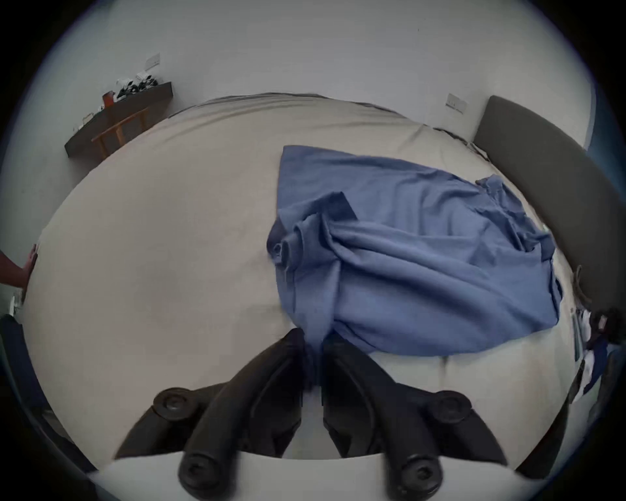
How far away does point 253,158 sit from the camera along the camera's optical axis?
25.6 centimetres

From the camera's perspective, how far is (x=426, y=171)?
0.288m

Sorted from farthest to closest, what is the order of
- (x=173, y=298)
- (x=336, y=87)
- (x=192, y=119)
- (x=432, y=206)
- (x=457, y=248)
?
(x=336, y=87) → (x=192, y=119) → (x=432, y=206) → (x=457, y=248) → (x=173, y=298)

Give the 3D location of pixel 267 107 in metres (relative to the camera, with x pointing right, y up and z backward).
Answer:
(-0.171, 0.537, -0.544)

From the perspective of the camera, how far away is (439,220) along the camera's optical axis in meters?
0.211

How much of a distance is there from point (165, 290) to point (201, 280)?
0.117ft

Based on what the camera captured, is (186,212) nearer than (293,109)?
Yes

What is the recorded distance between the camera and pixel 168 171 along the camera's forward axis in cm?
23.2

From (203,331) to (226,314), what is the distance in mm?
21

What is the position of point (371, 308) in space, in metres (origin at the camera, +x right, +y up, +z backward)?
(0.042, -0.041, -0.124)

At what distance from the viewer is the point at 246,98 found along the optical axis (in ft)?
2.460

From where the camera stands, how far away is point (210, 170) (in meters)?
0.231

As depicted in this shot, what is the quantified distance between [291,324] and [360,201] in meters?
0.157

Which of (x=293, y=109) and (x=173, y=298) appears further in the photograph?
(x=293, y=109)

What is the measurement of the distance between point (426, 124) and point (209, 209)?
1434 millimetres

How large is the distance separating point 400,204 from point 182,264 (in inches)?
9.87

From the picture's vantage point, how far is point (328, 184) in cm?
22.4

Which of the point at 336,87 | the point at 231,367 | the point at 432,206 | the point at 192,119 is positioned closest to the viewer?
the point at 231,367

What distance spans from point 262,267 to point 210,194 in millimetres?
127

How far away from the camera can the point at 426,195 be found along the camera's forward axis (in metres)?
0.240

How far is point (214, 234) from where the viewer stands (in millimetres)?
158

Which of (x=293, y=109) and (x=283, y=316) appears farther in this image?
(x=293, y=109)

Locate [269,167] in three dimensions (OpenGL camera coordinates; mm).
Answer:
(-62, 119, -241)
